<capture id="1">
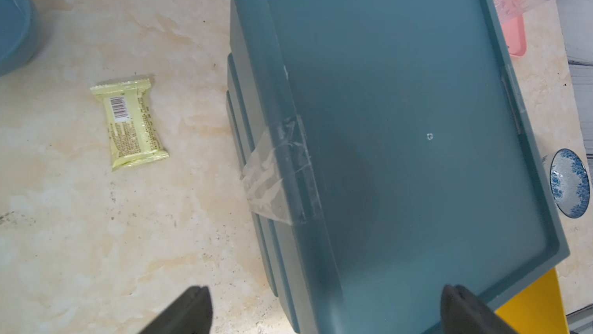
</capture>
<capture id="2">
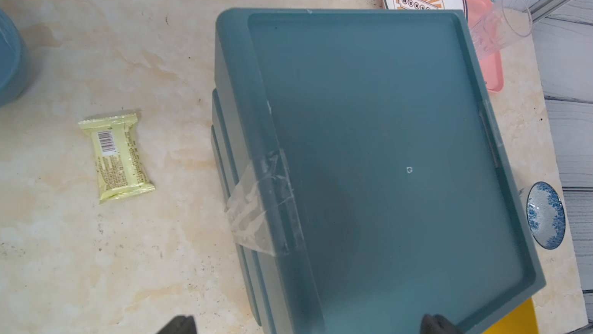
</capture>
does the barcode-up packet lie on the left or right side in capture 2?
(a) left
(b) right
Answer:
a
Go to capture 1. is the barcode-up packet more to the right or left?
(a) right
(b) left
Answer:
b
